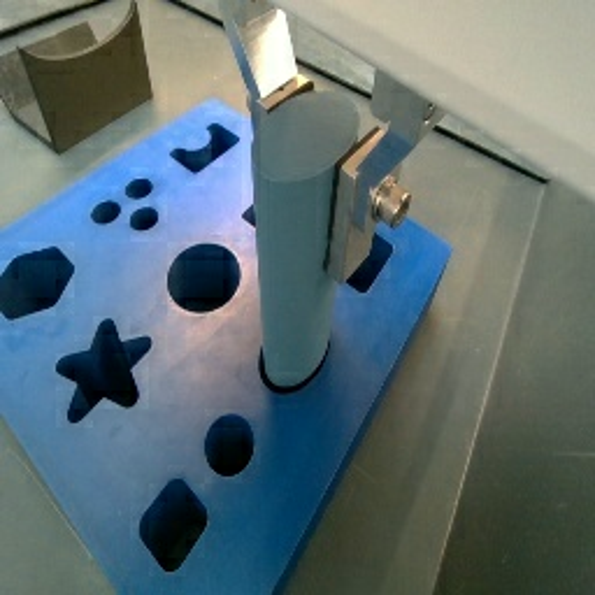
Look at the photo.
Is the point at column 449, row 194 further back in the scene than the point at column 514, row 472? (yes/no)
yes
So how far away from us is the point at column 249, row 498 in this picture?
0.156 metres
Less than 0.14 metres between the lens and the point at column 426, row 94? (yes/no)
yes
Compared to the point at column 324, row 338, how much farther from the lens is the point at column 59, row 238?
0.053 metres
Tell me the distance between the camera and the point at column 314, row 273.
0.135 metres
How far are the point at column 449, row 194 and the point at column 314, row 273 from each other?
0.279 metres
